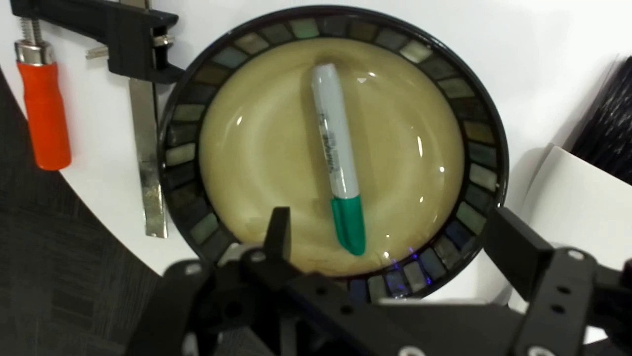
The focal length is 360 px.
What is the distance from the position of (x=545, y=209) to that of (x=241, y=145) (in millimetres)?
212

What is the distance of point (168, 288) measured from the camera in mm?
99

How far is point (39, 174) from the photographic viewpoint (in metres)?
1.247

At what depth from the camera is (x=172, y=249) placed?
31.7 cm

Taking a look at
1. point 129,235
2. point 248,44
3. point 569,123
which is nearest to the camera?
point 248,44

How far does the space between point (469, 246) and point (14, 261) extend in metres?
1.807

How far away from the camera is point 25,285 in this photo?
1498mm

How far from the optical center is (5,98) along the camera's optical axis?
112.3 centimetres

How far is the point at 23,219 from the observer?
1.342 metres

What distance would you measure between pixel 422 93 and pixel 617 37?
0.380ft

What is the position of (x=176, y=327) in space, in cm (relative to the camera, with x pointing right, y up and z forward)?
(-3.4, -3.5, 8.5)

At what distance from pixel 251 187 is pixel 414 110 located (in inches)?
4.82

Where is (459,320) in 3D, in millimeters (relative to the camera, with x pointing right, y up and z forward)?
(35, -35, 89)

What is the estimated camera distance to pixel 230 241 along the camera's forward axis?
0.252m

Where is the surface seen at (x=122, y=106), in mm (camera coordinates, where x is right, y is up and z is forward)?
(-139, 52, 257)

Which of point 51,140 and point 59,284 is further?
point 59,284

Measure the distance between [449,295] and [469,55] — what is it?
20.1 cm

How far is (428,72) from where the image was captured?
0.197 m

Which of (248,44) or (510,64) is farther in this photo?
(510,64)

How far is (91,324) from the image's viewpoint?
1.578 metres

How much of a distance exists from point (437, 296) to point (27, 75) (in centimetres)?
34.9

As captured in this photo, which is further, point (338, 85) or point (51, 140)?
point (51, 140)

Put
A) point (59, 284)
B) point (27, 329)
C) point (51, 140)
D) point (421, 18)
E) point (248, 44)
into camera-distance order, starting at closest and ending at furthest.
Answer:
point (248, 44)
point (421, 18)
point (51, 140)
point (59, 284)
point (27, 329)
